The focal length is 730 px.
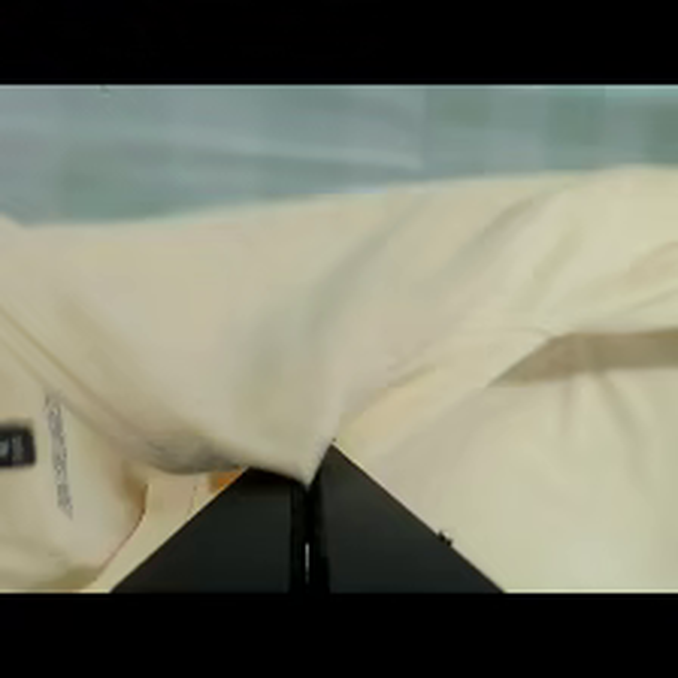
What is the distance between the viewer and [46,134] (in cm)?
25.3

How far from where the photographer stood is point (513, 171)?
0.355 meters

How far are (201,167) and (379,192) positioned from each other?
8.2 cm

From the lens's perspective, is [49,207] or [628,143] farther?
[628,143]

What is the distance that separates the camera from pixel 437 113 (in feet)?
1.079

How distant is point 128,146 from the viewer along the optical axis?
266mm

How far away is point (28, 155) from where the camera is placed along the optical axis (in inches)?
9.88

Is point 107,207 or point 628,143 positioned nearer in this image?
point 107,207

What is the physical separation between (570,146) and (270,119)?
0.552ft

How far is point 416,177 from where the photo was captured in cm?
32.9

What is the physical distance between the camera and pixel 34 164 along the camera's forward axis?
25.2 cm

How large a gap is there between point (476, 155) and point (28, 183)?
0.200m

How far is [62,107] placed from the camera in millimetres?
253

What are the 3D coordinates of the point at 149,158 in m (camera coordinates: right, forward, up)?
(-0.062, 0.270, 0.071)

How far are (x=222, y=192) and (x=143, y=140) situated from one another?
35mm

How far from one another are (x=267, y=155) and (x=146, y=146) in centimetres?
4.9

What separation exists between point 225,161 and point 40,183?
70 millimetres

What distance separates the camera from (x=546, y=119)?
36.0cm

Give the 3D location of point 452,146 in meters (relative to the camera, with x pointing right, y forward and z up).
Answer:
(0.063, 0.336, 0.094)

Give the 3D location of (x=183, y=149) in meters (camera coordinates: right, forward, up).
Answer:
(-0.050, 0.276, 0.076)
